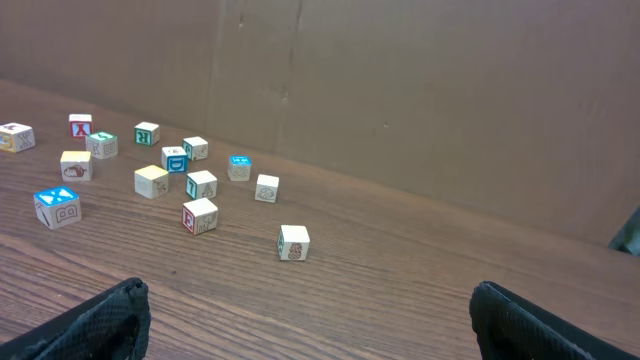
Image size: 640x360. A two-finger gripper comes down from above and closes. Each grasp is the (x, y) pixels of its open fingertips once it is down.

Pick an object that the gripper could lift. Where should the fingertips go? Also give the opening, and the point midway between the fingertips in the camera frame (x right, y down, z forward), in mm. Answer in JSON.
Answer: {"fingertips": [[172, 231], [223, 215]], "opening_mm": 66, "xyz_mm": [-141, 54, 390]}

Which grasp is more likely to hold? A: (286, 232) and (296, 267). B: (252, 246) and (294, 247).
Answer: A

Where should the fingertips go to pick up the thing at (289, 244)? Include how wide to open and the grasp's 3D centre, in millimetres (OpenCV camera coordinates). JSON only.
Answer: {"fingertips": [[268, 248], [312, 248]], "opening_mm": 53, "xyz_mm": [-31, 83, 385]}

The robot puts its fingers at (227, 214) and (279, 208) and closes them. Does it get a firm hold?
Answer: No

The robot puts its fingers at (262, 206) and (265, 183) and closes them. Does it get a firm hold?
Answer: Yes

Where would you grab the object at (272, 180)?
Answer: [[248, 191], [282, 197]]

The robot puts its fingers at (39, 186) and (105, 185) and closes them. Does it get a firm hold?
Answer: No

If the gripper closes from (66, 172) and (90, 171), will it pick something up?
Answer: No

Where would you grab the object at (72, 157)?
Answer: [[53, 172], [102, 172]]

